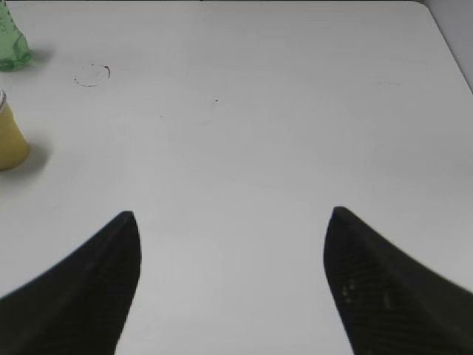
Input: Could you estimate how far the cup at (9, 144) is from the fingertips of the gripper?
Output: about 385 mm
